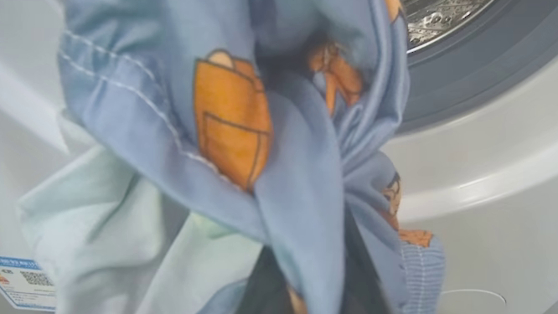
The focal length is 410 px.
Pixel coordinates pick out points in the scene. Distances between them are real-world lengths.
Question: Point <534, 8> to point <465, 234>, how far? No need to be exact.
Answer: About 0.19 meters

Question: Depth reading at point <478, 126>? No need to be exact.
Answer: About 0.27 meters

Question: So how far away from us is point <529, 53> in this picture? No need to be exact.
Answer: About 0.23 meters

Question: Which is farther away in this picture, point <4, 255> or point <517, 66>?
Answer: Point <4, 255>

Question: Point <472, 107>: less than 0.2 meters from camera?
Answer: No

